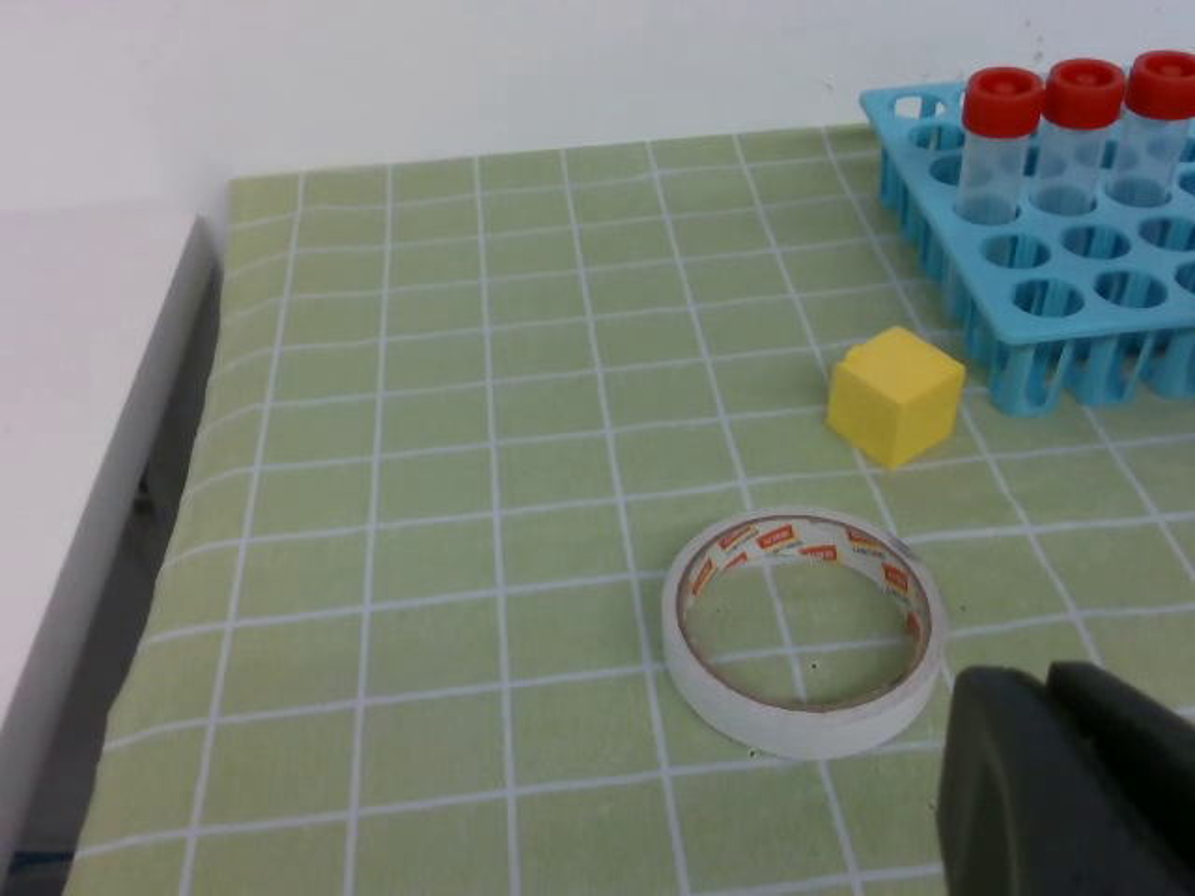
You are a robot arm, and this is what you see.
Q1. Cutting away the image from the bottom up, is the yellow cube seen at (899, 387) gone before the tape roll?
A1. No.

Q2. To get the test tube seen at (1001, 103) more centred, should the arm rotate the camera a bit right?
A2. Yes.

